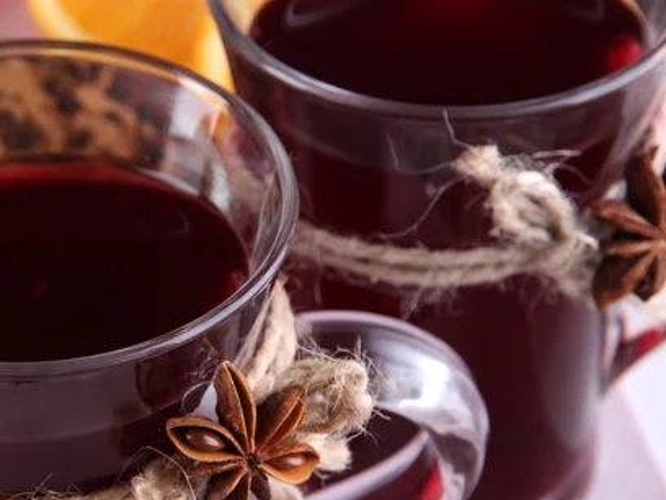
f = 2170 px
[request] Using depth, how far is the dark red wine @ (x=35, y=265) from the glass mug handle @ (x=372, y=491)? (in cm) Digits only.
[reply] 7.4
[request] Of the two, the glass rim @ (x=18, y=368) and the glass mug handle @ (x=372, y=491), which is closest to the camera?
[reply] glass rim
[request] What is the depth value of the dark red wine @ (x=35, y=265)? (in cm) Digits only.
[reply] 33.1
